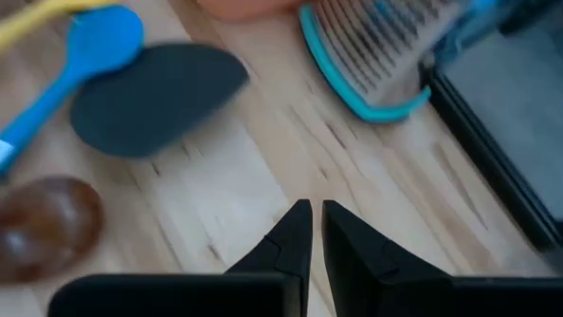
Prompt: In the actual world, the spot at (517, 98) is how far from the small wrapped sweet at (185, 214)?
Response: no small wrapped sweet visible

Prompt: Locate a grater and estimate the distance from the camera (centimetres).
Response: (401, 45), 24.4 cm

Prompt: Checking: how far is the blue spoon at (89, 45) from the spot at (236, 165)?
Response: 14.3 cm

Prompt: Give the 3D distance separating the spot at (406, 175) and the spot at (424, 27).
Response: 14.5 cm

